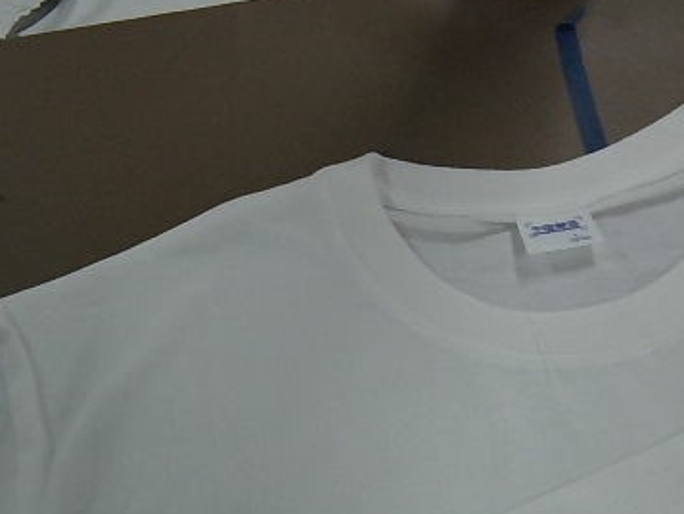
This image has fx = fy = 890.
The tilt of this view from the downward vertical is 35 deg.
